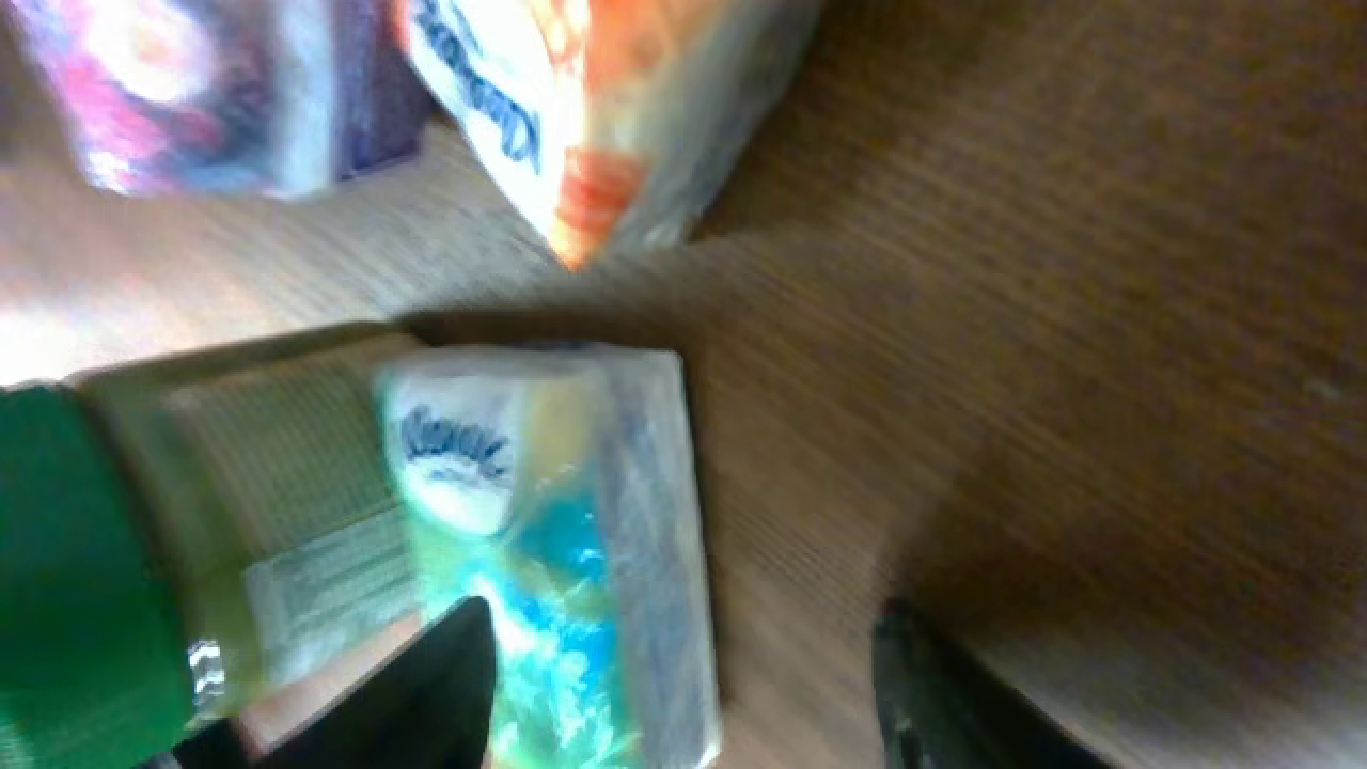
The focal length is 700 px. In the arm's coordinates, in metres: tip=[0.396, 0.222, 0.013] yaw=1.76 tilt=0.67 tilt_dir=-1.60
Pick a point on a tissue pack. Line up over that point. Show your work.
Tissue pack: pixel (569, 532)
Going straight down, the gripper lands at: (760, 567)
Error right in the picture ≈ -0.017 m
Error up in the picture ≈ 0.011 m
Picture right, in the arm's axes = (cos(yaw), sin(yaw)) = (cos(1.76), sin(1.76)) = (-0.188, 0.982)
Picture up, in the arm's axes = (-sin(yaw), cos(yaw)) = (-0.982, -0.188)
Move = error right × picture right + error up × picture up = -0.017 × (-0.188, 0.982) + 0.011 × (-0.982, -0.188) = (-0.008, -0.019) m
Target = tip + move = (0.396, 0.222) + (-0.008, -0.019) = (0.388, 0.203) m
Length of the move = √((-0.008)² + (-0.019)²) = 0.021 m
Already lined up (within 0.02 m)? 0.021 ≥ 0.02, so no
